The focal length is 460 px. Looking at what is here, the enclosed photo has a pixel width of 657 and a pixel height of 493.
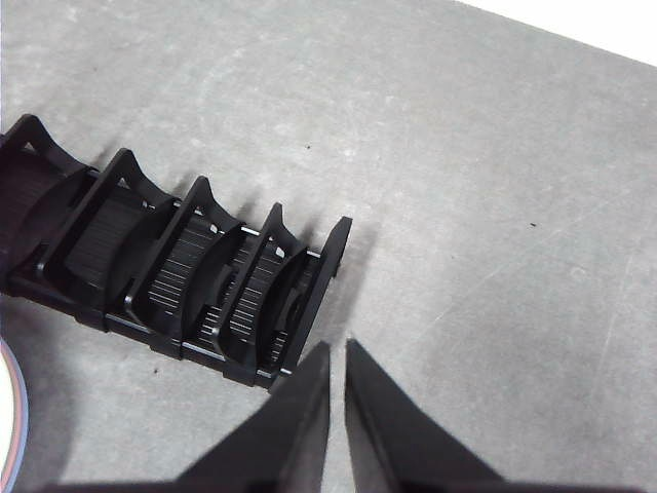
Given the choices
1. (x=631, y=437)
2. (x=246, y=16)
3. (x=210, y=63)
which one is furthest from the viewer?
(x=246, y=16)

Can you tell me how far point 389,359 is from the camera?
0.36 meters

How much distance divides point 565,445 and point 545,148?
0.29 m

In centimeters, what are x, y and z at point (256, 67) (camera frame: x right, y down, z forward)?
(-8.4, -18.5, 48.4)

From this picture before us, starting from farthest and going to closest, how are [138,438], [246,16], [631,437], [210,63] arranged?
[246,16]
[210,63]
[631,437]
[138,438]

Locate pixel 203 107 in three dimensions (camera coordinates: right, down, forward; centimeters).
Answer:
(-12.9, -13.4, 45.0)

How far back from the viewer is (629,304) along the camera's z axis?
407 millimetres

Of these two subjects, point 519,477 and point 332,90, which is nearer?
point 519,477

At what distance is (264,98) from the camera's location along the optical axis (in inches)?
18.34

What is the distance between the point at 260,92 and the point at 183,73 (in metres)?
0.08

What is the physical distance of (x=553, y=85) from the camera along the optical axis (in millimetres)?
526

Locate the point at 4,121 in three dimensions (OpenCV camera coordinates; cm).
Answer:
(-29.6, -11.0, 41.2)

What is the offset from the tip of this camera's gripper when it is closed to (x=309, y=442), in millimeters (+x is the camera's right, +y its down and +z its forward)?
(-6, 7, -37)

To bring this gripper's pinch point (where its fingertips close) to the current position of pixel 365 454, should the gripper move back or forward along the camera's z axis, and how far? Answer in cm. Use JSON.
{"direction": "back", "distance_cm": 3.4}

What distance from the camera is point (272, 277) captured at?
348 mm

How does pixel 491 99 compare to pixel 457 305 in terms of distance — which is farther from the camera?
pixel 491 99

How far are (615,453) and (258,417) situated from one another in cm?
36.7

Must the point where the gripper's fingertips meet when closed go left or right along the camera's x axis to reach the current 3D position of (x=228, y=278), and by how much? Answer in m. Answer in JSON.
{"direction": "left", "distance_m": 0.086}

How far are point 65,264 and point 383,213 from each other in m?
0.25

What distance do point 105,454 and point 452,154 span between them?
1.262ft

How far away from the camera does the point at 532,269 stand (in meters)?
0.41

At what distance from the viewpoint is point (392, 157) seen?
45.2 centimetres

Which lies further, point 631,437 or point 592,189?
point 592,189

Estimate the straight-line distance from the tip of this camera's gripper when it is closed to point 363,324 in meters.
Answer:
0.25

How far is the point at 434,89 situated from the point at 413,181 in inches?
4.97

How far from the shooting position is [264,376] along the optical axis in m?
0.32

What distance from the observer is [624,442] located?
35.2 centimetres
